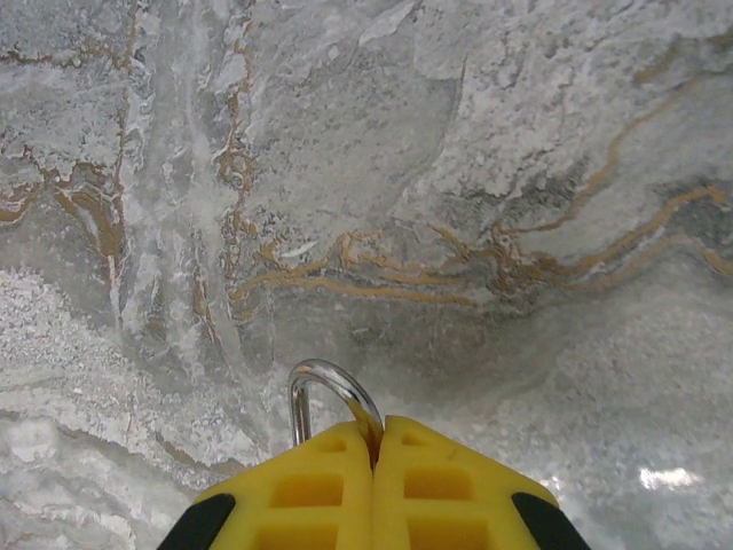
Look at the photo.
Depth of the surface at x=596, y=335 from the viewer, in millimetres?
97 mm
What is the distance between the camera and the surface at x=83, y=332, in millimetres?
142 mm
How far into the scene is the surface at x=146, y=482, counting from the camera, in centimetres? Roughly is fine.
14 cm
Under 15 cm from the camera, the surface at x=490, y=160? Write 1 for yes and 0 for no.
1
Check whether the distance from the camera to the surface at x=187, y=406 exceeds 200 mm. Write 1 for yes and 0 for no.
0
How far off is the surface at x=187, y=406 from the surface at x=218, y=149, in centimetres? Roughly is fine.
8 cm
